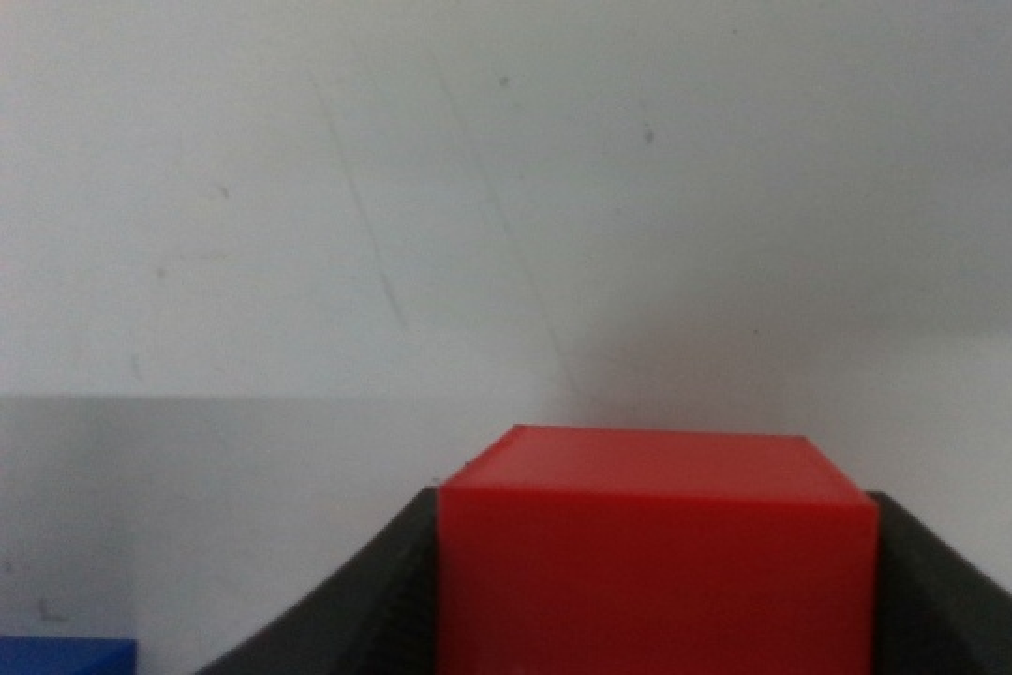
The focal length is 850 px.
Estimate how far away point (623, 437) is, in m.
0.150
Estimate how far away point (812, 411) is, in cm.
15.7
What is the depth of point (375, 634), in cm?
8.1
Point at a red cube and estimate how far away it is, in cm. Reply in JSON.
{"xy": [656, 552], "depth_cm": 10.5}
